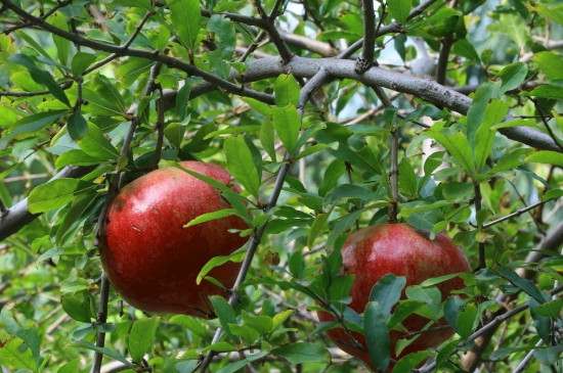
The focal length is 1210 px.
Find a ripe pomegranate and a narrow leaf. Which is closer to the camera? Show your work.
Ripe pomegranate: at (166, 241), depth ~ 71.9 cm
Narrow leaf: at (377, 335), depth ~ 65.2 cm
Comparison: 65.2 < 71.9
Closer: narrow leaf
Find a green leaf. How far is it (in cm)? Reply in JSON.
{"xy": [487, 132], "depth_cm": 68.2}
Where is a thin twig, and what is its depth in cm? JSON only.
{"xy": [515, 214], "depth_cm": 72.0}
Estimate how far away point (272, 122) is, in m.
0.690
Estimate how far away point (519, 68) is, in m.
0.745
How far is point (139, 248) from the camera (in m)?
0.724
